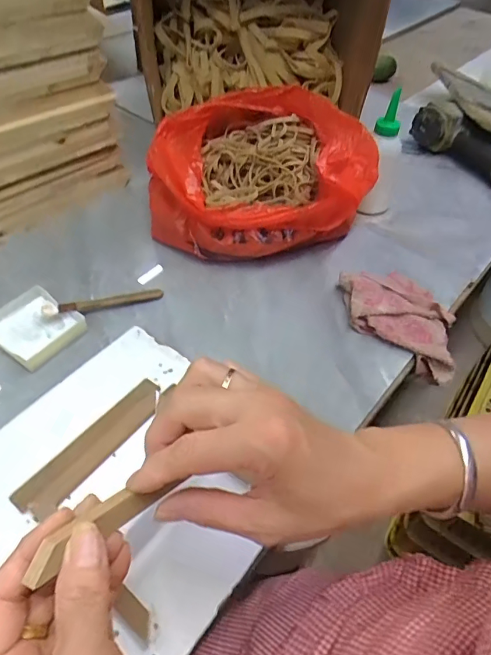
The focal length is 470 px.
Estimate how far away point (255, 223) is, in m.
0.498
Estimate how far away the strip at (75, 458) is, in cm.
38.6
